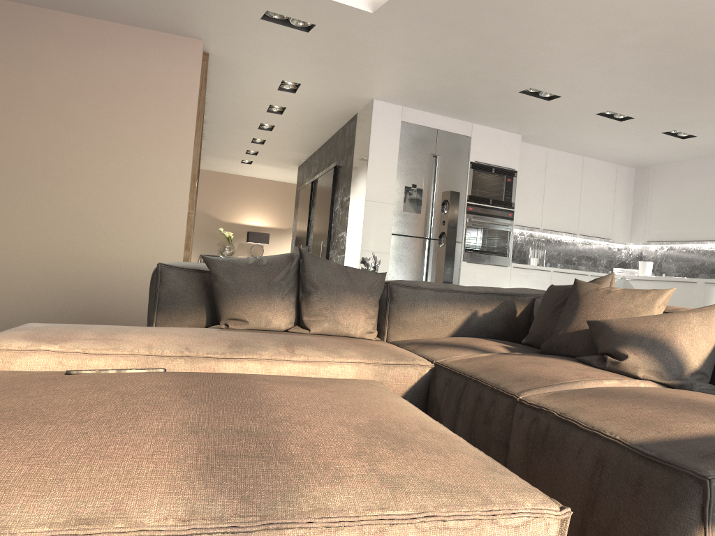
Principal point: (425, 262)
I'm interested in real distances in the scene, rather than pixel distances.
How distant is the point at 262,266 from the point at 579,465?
1.75m

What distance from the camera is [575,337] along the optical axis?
2.43 metres

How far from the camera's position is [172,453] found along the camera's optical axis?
34.3 inches

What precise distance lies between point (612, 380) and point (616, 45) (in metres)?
3.27

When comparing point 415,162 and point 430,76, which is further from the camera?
point 415,162

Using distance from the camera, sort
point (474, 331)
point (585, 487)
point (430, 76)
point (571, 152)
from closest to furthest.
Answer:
point (585, 487)
point (474, 331)
point (430, 76)
point (571, 152)

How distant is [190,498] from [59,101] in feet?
15.8

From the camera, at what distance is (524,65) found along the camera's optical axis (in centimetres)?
495

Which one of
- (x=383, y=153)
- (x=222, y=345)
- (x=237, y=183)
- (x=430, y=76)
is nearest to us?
(x=222, y=345)

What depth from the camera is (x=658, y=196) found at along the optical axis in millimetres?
8083

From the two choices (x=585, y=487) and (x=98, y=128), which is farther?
(x=98, y=128)

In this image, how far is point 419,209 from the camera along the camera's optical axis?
655 cm

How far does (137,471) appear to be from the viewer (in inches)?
32.0

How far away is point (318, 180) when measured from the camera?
8.44 metres

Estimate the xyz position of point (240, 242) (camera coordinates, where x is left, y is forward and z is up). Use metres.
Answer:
(3.65, 12.15, 0.38)

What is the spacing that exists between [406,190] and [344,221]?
0.84 m

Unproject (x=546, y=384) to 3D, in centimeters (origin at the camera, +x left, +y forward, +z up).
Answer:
(-37, 186, -37)

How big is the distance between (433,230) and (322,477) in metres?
5.76

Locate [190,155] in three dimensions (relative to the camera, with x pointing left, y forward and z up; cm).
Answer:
(189, 496, 85)

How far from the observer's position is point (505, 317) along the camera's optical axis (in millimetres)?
3230

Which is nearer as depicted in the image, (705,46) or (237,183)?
(705,46)

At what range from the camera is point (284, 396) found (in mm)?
1220

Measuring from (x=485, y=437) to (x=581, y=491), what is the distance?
0.50 meters
